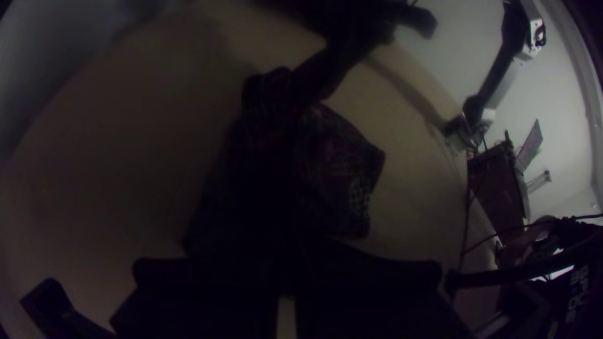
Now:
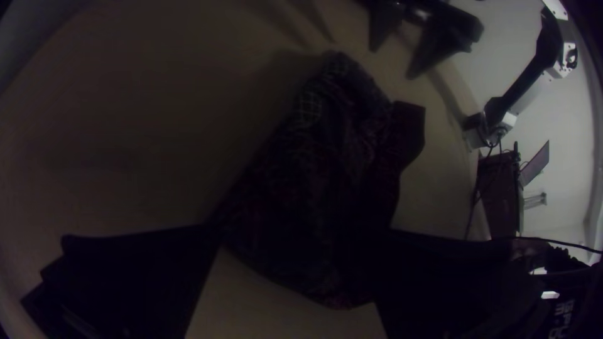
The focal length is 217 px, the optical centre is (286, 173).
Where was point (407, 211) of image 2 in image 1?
[393, 230]
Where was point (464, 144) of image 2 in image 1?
[448, 149]
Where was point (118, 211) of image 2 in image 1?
[131, 264]
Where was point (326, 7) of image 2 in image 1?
[290, 51]
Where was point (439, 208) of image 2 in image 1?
[429, 219]
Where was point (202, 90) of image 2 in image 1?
[187, 155]
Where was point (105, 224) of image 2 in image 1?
[121, 274]
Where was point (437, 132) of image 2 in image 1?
[416, 147]
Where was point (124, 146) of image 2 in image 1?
[129, 210]
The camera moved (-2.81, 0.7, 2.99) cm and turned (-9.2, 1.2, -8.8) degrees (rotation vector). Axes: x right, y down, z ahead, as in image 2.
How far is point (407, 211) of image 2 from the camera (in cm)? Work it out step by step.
In image 1: (393, 230)
Lens distortion: too large to triangulate
Estimated depth ~ 25.7 cm
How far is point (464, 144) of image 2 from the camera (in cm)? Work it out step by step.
In image 1: (448, 149)
Lens distortion: too large to triangulate
Estimated depth ~ 37.6 cm
